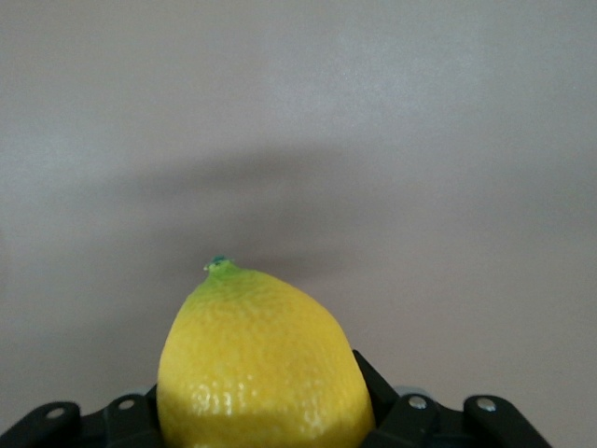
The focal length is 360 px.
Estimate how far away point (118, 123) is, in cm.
34.1
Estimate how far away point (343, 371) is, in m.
0.104
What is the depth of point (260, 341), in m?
0.098
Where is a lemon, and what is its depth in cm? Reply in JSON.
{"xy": [259, 372], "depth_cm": 9.2}
